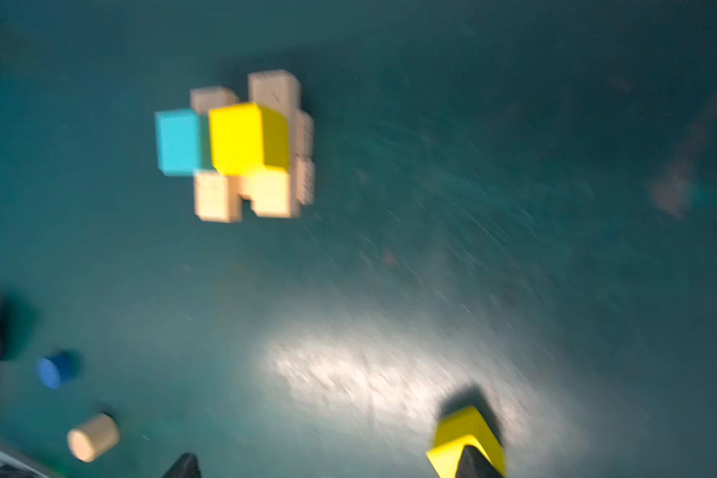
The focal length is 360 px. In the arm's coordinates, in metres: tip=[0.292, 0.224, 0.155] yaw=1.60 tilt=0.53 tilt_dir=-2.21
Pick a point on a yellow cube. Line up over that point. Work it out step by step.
Yellow cube: at (246, 126)
Spot straight below the gripper: (411, 316)
Gap right in the picture ≈ -0.075 m
Gap up in the picture ≈ 0.101 m
Picture right, in the arm's axes = (cos(yaw), sin(yaw)) = (cos(1.60), sin(1.60)) = (-0.029, 1.000)
Picture up, in the arm's axes = (-sin(yaw), cos(yaw)) = (-1.000, -0.029)
Move = gap right × picture right + gap up × picture up = -0.075 × (-0.029, 1.000) + 0.101 × (-1.000, -0.029) = (-0.099, -0.078) m
New position = tip + move = (0.292, 0.224) + (-0.099, -0.078) = (0.193, 0.146) m
Distance to move = √((-0.099)² + (-0.078)²) = 0.126 m
Lined up before the move (within 0.02 m)? 0.126 ≥ 0.02, so no
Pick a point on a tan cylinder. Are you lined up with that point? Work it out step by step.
Tan cylinder: at (92, 439)
Spot straight below the gripper: (411, 316)
Gap right in the picture ≈ -0.288 m
Gap up in the picture ≈ -0.140 m
Picture right, in the arm's axes = (cos(yaw), sin(yaw)) = (cos(1.60), sin(1.60)) = (-0.029, 1.000)
Picture up, in the arm's axes = (-sin(yaw), cos(yaw)) = (-1.000, -0.029)
Move = gap right × picture right + gap up × picture up = -0.288 × (-0.029, 1.000) + (-0.140) × (-1.000, -0.029) = (0.148, -0.284) m
New position = tip + move = (0.292, 0.224) + (0.148, -0.284) = (0.440, -0.060) m
Distance to move = √(0.148² + (-0.284)²) = 0.320 m
Lined up (within 0.02 m)? 0.320 ≥ 0.02, so no
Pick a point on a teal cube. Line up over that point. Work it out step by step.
Teal cube: at (181, 126)
Spot straight below the gripper: (411, 316)
Gap right in the picture ≈ -0.117 m
Gap up in the picture ≈ 0.104 m
Picture right, in the arm's axes = (cos(yaw), sin(yaw)) = (cos(1.60), sin(1.60)) = (-0.029, 1.000)
Picture up, in the arm's axes = (-sin(yaw), cos(yaw)) = (-1.000, -0.029)
Move = gap right × picture right + gap up × picture up = -0.117 × (-0.029, 1.000) + 0.104 × (-1.000, -0.029) = (-0.101, -0.120) m
New position = tip + move = (0.292, 0.224) + (-0.101, -0.120) = (0.191, 0.104) m
Distance to move = √((-0.101)² + (-0.120)²) = 0.157 m
Lined up before the move (within 0.02 m)? 0.157 ≥ 0.02, so no
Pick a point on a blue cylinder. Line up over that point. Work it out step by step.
Blue cylinder: at (56, 365)
Spot straight below the gripper: (411, 316)
Gap right in the picture ≈ -0.350 m
Gap up in the picture ≈ -0.085 m
Picture right, in the arm's axes = (cos(yaw), sin(yaw)) = (cos(1.60), sin(1.60)) = (-0.029, 1.000)
Picture up, in the arm's axes = (-sin(yaw), cos(yaw)) = (-1.000, -0.029)
Move = gap right × picture right + gap up × picture up = -0.350 × (-0.029, 1.000) + (-0.085) × (-1.000, -0.029) = (0.095, -0.348) m
New position = tip + move = (0.292, 0.224) + (0.095, -0.348) = (0.387, -0.124) m
Distance to move = √(0.095² + (-0.348)²) = 0.361 m
Lined up before the move (within 0.02 m)? 0.361 ≥ 0.02, so no
